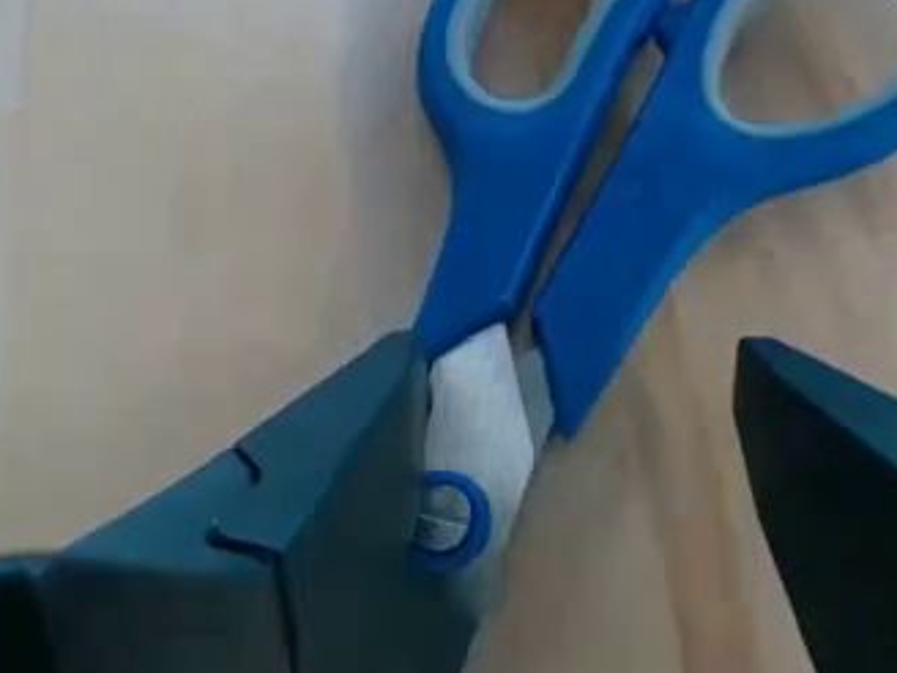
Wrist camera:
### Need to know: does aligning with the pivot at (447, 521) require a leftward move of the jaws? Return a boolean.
True

